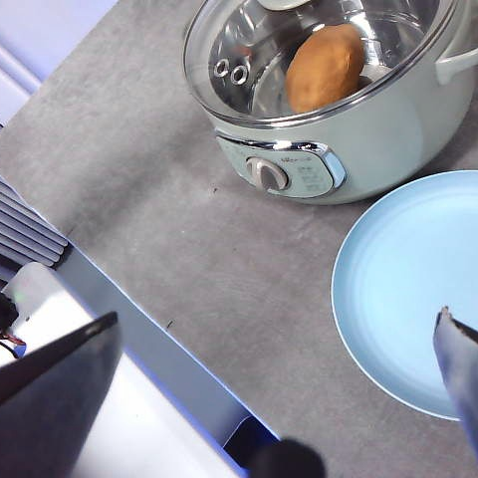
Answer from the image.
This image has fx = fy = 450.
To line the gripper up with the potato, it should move 1.6 inches right and 2.8 inches up.
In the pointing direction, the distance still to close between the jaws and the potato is 12.1 inches.
